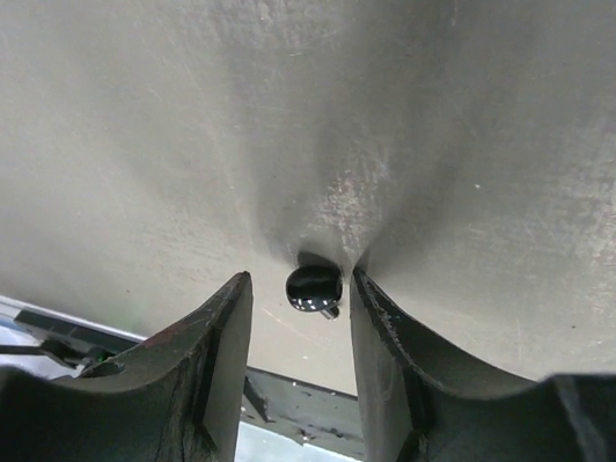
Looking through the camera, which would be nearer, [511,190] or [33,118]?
[511,190]

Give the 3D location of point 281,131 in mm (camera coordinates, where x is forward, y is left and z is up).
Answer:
(108, 6, 24)

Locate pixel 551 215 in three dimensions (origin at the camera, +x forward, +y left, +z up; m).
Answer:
(0.100, -0.054, 0.003)

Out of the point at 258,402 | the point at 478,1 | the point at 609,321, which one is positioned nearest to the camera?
the point at 478,1

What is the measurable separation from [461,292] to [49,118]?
5.30 inches

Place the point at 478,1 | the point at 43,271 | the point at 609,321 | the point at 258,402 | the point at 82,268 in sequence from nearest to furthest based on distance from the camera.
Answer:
the point at 478,1 → the point at 609,321 → the point at 82,268 → the point at 43,271 → the point at 258,402

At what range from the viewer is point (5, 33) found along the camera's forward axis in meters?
0.113

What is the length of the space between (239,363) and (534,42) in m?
0.096

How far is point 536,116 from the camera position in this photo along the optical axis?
0.270ft

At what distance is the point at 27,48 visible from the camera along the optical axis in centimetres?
11.4

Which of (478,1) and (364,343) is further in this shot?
(364,343)

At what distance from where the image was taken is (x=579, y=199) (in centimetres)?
9.4

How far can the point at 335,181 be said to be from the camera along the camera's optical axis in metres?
0.115

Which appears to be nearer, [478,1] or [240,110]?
[478,1]

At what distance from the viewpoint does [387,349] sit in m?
0.085

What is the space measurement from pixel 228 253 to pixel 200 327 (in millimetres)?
70

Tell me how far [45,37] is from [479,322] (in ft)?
0.478

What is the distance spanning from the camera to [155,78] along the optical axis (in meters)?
0.108

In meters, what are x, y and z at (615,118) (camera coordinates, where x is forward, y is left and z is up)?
(0.078, -0.054, 0.020)

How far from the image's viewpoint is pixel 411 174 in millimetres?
104

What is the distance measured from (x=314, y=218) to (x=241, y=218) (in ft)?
0.086

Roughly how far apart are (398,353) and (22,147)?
14.5cm

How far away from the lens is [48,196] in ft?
0.585
